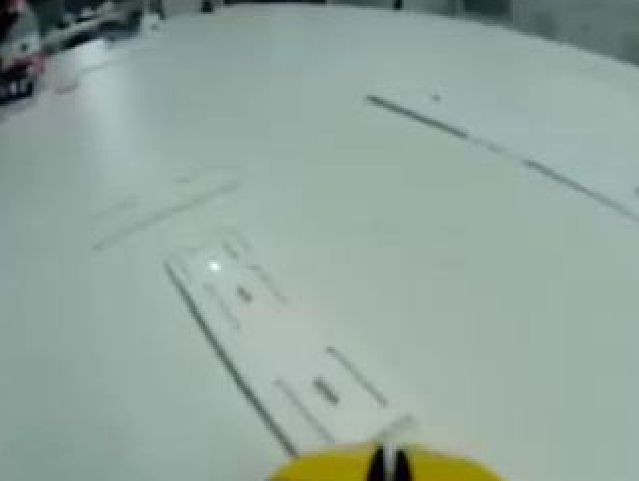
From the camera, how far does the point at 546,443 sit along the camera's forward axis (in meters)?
0.113

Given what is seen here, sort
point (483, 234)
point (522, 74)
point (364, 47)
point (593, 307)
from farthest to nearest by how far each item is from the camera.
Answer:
1. point (364, 47)
2. point (522, 74)
3. point (483, 234)
4. point (593, 307)

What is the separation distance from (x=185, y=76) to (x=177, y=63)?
0.103 metres

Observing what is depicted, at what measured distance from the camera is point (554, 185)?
0.232 meters

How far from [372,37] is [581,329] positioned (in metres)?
0.572

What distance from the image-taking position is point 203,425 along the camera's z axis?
5.33 inches

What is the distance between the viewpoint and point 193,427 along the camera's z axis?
0.443 ft

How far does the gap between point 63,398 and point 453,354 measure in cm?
16.0

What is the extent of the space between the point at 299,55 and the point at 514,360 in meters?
0.492

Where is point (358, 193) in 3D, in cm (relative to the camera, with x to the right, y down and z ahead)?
(2.2, -2.7, 24.2)

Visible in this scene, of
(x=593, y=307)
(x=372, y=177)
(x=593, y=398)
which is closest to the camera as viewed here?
(x=593, y=398)

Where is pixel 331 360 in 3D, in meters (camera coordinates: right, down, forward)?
(0.004, 0.044, 0.154)

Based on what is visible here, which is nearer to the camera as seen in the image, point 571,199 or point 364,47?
point 571,199

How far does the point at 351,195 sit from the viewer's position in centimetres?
24.1

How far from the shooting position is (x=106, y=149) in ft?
1.134

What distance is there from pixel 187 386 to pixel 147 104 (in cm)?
38.4

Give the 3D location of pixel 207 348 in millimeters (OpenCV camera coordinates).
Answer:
(-46, 43, 164)

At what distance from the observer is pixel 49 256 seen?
0.226 metres

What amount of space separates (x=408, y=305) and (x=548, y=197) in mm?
121

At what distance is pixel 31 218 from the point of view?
26.7 cm

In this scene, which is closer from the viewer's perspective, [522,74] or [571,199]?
[571,199]

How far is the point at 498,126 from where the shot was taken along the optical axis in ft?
0.995

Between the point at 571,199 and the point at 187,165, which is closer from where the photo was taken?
the point at 571,199
